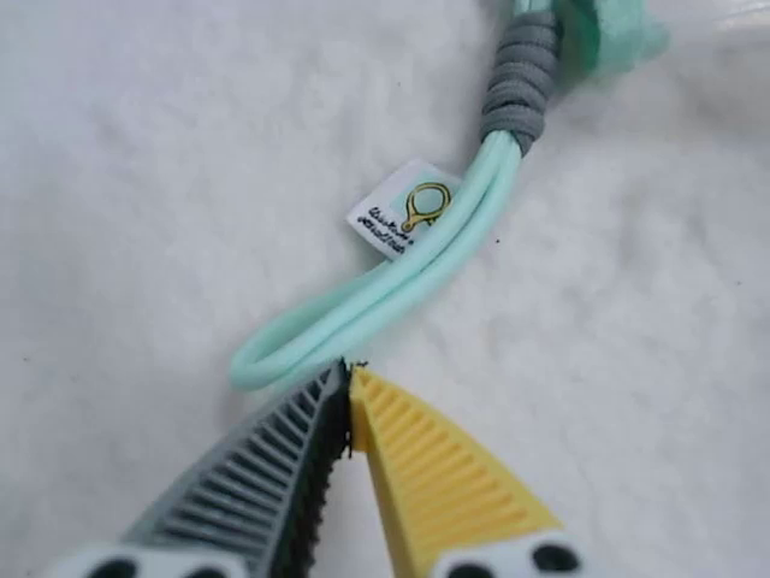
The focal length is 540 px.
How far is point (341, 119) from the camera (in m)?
0.177
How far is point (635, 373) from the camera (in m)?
0.150
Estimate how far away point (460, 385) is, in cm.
15.6
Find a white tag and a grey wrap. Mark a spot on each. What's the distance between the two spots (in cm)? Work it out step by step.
White tag: pixel (404, 211), depth ≈ 16.7 cm
Grey wrap: pixel (525, 78), depth ≈ 16.1 cm
Gap across the image ≈ 5.2 cm
Depth gap = 16.7 - 16.1 = 0.6 cm
Total distance = √(gap across the image² + depth gap²) = √(5.2² + 0.6²) = 5.2 cm
